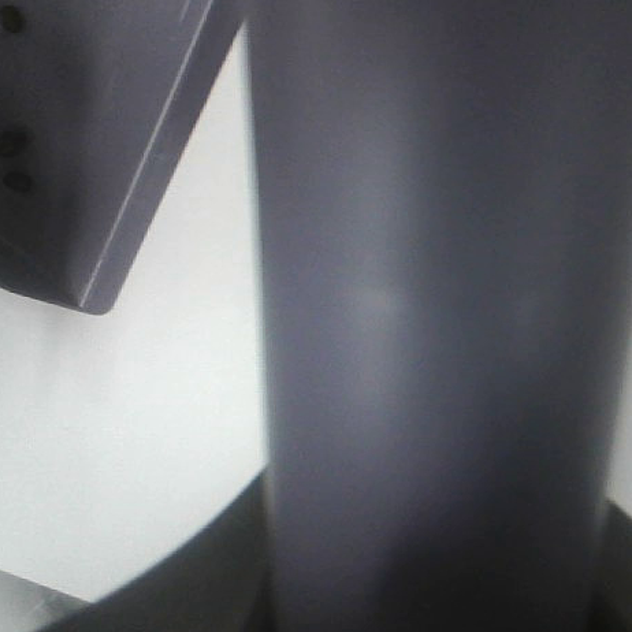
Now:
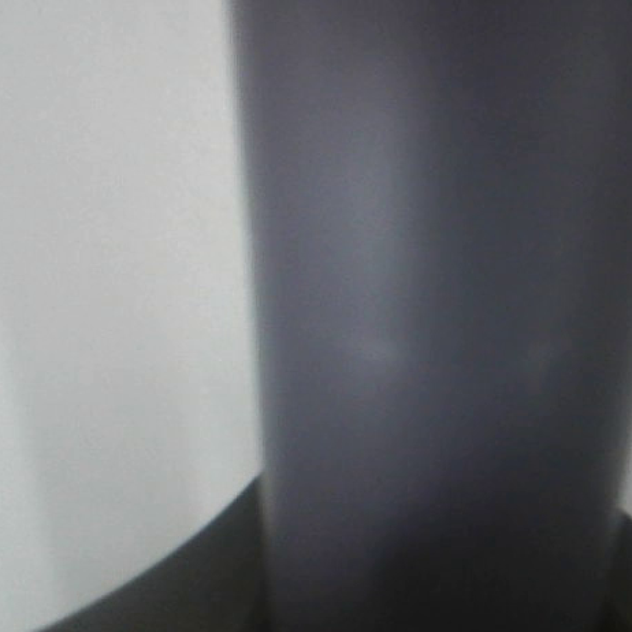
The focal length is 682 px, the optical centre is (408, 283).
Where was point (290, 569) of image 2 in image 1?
on the gripper
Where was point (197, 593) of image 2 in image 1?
on the gripper
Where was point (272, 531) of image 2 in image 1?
on the gripper
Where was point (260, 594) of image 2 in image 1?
on the gripper
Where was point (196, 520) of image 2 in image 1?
out of view
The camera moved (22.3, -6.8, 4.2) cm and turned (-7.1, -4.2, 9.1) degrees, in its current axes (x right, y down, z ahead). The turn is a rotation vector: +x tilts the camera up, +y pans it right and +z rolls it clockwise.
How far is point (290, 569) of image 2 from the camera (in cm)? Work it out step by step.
In image 1: it moves with the camera, so can't triangulate
Depth by eye: about 7.4 cm
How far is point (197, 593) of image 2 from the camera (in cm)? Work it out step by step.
In image 1: it moves with the camera, so can't triangulate
Depth by eye: about 6.7 cm
